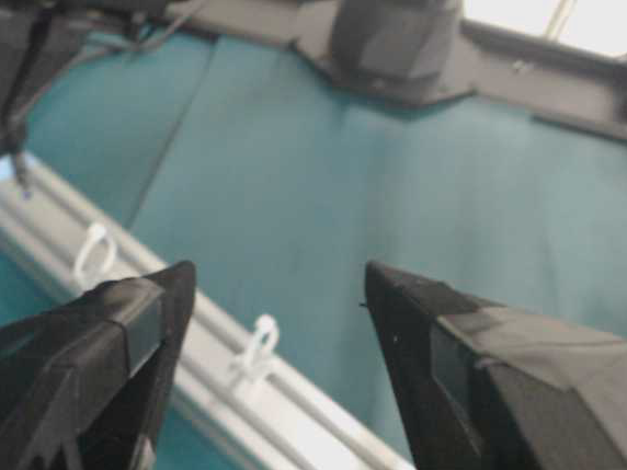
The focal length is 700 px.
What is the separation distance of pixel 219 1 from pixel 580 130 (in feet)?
1.368

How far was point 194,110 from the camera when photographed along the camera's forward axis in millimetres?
629

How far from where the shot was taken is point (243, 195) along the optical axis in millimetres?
562

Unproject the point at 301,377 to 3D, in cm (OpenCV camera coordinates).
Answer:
(-0.7, 8.5, 41.8)

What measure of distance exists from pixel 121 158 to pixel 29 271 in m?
0.140

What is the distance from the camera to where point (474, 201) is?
0.618m

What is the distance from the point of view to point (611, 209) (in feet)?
2.135

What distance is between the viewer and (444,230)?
58.2cm

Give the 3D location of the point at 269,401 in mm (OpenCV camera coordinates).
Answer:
(-26, 96, 402)

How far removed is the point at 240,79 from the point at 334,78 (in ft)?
0.306

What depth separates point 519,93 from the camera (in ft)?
2.537

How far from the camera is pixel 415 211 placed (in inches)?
23.26

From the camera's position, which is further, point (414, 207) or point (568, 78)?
point (568, 78)

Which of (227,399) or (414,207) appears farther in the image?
(414,207)

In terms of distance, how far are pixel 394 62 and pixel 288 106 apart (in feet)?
0.391

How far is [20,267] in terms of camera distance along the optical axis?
1.528 ft

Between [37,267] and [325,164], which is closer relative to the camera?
[37,267]

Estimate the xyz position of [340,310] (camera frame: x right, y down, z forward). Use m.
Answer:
(0.019, 0.054, 0.496)

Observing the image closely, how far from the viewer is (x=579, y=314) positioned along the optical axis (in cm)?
54.4

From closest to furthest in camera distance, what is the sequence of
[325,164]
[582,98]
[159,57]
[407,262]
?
[407,262], [325,164], [159,57], [582,98]

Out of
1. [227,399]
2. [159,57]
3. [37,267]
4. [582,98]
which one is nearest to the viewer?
[227,399]

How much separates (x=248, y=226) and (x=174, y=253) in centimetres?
6.4

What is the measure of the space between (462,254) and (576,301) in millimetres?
96
